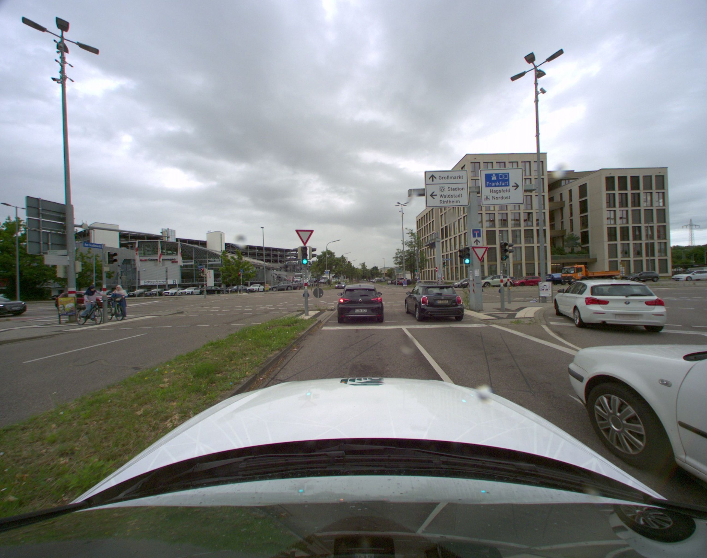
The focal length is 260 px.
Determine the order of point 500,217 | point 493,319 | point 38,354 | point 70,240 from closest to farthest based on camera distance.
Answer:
1. point 38,354
2. point 493,319
3. point 70,240
4. point 500,217

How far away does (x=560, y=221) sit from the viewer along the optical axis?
220ft

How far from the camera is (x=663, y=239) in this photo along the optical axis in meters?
55.7

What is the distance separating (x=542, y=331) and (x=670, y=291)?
926 inches

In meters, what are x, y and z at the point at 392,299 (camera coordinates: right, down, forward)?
(2.62, 1.68, 20.09)

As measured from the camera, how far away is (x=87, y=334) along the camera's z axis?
8.87 metres

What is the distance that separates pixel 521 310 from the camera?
12.1 metres

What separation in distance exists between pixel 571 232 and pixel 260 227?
231 feet

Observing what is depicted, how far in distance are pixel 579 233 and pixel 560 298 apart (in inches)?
2700

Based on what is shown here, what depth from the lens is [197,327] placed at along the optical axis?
972 centimetres

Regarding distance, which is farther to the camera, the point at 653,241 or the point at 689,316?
the point at 653,241

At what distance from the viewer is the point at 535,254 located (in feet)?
179

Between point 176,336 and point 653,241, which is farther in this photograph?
point 653,241

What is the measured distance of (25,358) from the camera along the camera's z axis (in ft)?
19.2

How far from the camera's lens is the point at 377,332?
25.5 feet

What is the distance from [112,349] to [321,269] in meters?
48.2

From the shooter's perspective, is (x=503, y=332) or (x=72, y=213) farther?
(x=72, y=213)

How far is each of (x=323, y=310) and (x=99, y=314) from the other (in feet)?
31.8

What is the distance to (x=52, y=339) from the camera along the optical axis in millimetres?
8294

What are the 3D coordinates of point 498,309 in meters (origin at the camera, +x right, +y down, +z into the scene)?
(6.72, 1.54, 12.68)

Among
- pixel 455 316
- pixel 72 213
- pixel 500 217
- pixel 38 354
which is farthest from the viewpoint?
pixel 500 217

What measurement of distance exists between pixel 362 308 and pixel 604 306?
22.3 feet

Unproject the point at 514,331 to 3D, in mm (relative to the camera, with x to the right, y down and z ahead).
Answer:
(4328, 1497, 7338)
